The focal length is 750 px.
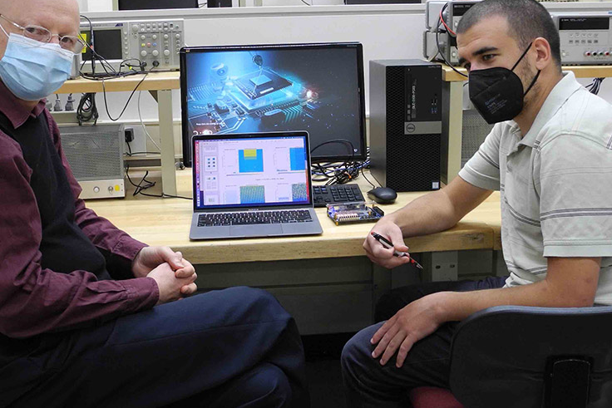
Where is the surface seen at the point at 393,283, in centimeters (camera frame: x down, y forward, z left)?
(25, 237, -27)

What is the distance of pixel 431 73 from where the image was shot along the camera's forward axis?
6.88 ft

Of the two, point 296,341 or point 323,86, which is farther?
point 323,86

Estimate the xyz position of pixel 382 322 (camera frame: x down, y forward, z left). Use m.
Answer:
(0.25, 1.62, -0.16)

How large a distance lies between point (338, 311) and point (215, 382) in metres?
1.30

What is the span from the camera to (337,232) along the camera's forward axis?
6.01 ft

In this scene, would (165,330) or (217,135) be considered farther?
(217,135)

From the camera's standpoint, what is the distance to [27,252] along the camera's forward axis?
125 cm

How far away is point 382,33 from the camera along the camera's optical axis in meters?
2.73

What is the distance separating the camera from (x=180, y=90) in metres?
2.20

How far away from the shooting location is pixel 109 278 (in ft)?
5.01

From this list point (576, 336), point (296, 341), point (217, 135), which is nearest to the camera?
point (576, 336)

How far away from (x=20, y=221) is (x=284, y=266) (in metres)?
1.29

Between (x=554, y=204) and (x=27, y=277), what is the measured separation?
0.92 metres

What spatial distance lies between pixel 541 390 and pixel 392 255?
52cm

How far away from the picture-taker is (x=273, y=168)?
1995mm

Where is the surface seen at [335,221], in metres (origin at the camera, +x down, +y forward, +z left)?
(0.04, 1.90, -0.07)

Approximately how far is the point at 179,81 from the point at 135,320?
3.11ft

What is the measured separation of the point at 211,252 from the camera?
175 cm

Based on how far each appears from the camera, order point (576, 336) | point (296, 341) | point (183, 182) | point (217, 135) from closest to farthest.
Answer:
point (576, 336), point (296, 341), point (217, 135), point (183, 182)

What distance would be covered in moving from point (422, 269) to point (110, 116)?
1233mm

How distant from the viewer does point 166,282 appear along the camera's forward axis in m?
1.50

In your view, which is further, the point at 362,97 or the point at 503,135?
the point at 362,97
